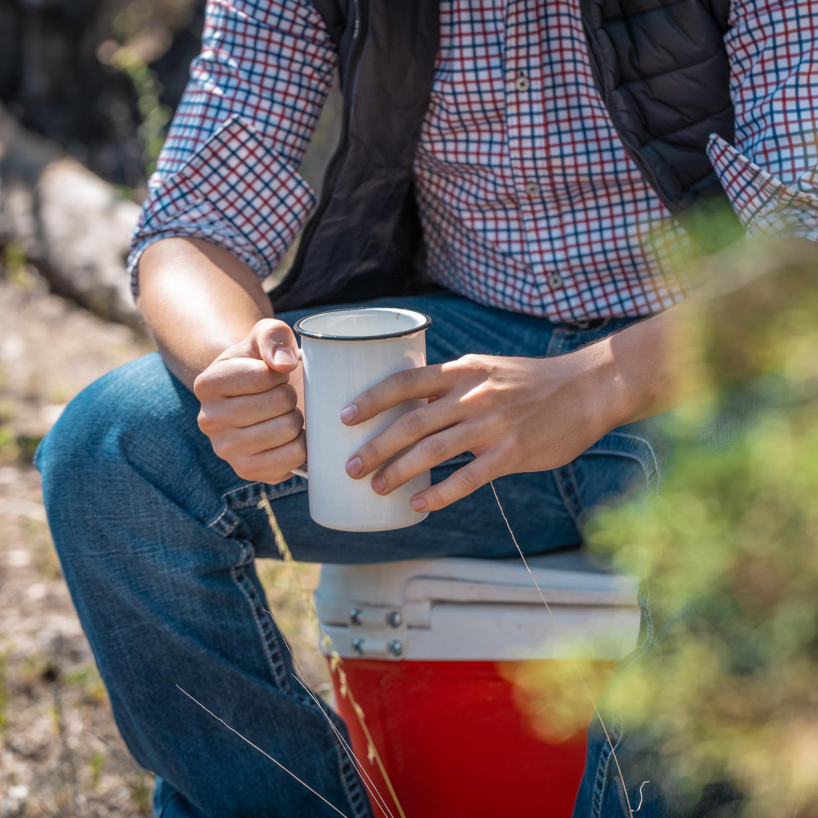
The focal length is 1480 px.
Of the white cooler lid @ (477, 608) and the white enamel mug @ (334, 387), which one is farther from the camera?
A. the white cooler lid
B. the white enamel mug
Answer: A.
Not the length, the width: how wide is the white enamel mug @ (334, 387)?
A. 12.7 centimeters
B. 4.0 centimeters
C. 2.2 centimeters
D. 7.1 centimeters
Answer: D.
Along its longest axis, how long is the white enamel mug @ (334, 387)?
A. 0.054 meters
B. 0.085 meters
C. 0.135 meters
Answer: C.
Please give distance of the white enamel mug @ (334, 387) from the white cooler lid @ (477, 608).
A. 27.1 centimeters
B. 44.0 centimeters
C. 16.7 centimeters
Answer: A.
